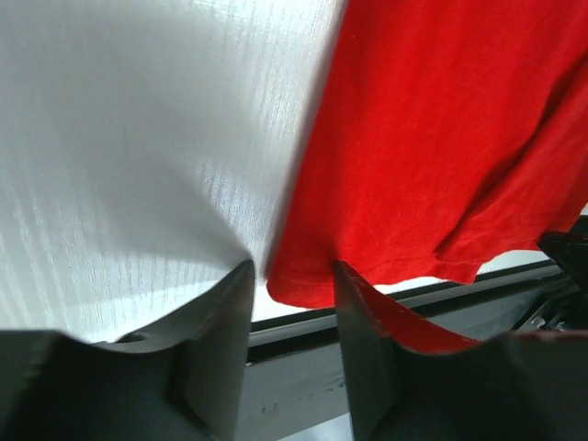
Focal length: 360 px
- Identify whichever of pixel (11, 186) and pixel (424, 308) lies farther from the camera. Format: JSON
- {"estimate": "pixel (424, 308)"}
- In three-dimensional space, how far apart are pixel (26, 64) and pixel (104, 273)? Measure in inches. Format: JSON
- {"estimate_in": 2.5}
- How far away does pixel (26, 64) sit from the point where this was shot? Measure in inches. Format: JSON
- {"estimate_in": 2.8}
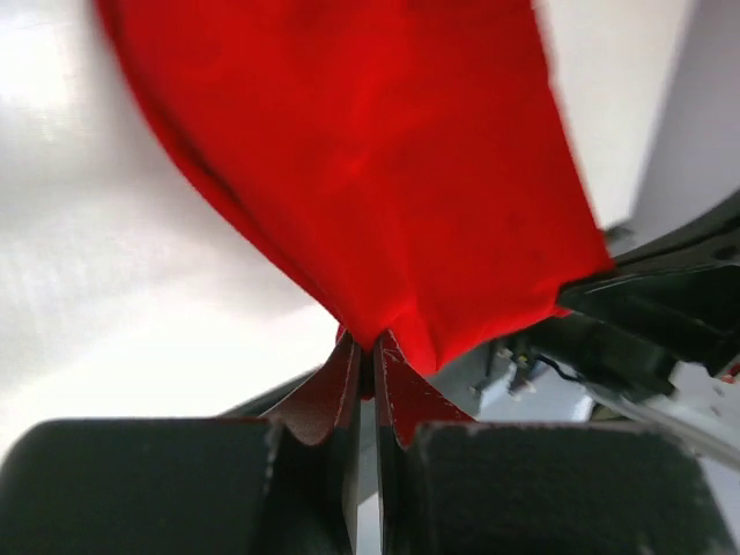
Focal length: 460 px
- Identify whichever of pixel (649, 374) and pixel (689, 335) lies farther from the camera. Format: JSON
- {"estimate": "pixel (649, 374)"}
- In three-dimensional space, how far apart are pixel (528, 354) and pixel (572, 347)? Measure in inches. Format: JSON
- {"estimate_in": 2.7}
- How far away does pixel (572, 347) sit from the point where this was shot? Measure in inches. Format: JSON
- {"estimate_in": 18.6}
